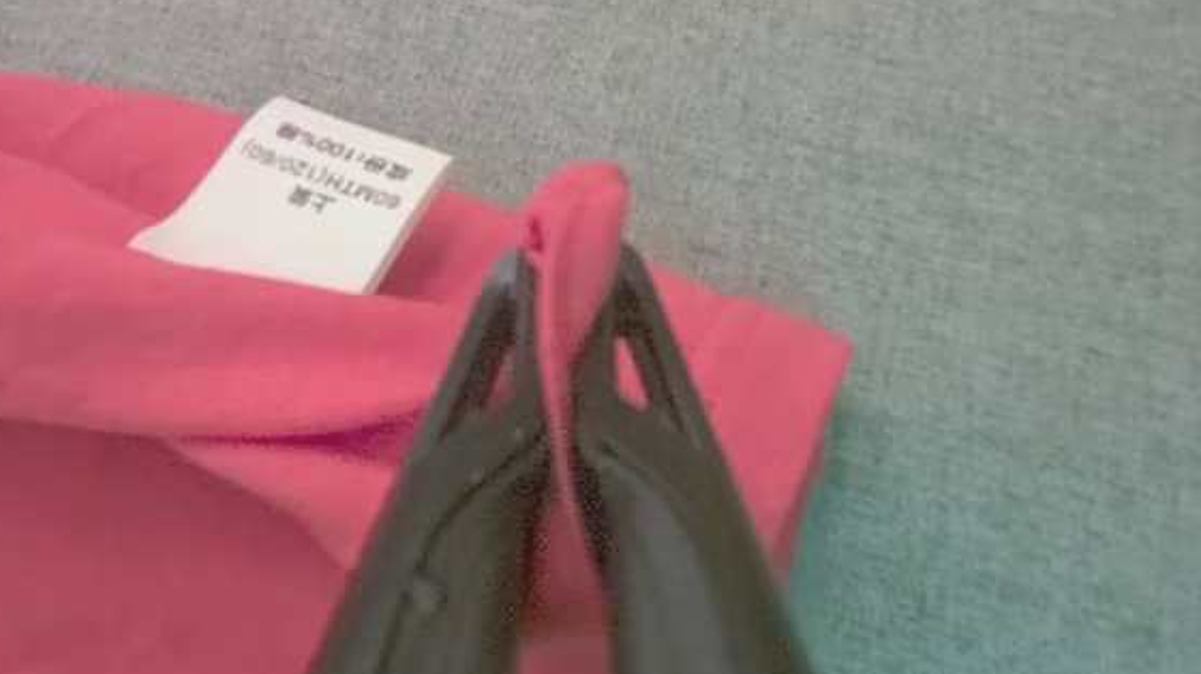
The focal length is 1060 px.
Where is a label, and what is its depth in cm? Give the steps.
Location: (298, 195)
Endpoints: (266, 276), (323, 112)
Apparent size = sqrt((323 - 266)**2 + (276 - 112)**2) = 174 px
Actual size ~ 2.2 cm
Distance = focal length * actual size / apparent size = 1060 * 2.2 / 174 = 13.4 cm
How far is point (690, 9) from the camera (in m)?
0.190
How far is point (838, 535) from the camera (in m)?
0.144
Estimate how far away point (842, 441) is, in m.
0.150
